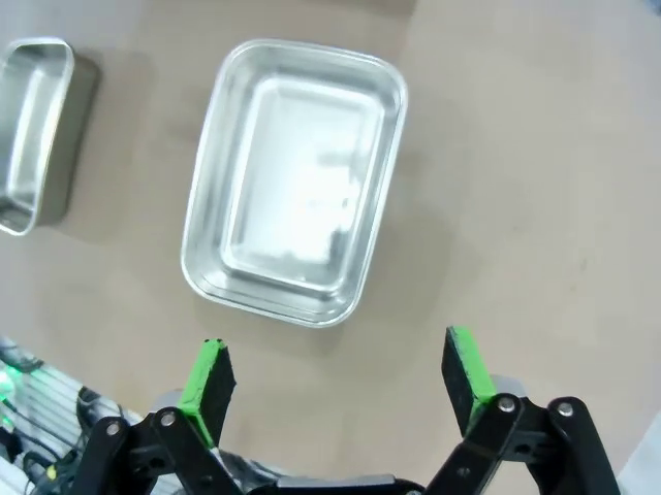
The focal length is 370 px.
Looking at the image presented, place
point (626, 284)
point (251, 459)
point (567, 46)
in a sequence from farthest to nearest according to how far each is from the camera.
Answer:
point (251, 459)
point (626, 284)
point (567, 46)

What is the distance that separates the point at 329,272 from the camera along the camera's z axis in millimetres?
294

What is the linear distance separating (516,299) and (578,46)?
0.240 m

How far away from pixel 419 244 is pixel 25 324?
448 millimetres

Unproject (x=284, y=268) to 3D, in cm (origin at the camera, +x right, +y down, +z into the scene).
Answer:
(-3.7, 1.0, 29.7)

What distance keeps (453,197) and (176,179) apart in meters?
0.227

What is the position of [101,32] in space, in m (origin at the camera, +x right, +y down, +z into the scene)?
(-0.228, -0.222, 0.274)

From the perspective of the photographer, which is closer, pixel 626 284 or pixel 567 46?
pixel 567 46

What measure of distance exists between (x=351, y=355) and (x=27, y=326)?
38.1cm

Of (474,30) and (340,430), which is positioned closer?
(474,30)

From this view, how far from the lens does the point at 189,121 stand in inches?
11.19

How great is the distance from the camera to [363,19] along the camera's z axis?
26.1cm

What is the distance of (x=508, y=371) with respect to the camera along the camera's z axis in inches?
11.83

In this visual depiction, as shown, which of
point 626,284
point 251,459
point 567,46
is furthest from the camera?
point 251,459

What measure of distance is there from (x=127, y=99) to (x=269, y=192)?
164mm

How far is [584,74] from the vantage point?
25.2 centimetres

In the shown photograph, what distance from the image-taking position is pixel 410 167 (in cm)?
27.9

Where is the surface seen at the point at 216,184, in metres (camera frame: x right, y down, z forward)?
(-0.088, -0.055, 0.275)

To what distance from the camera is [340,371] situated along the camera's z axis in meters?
0.311

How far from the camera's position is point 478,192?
278 millimetres

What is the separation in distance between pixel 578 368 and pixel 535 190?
180mm

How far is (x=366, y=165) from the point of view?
0.278 m
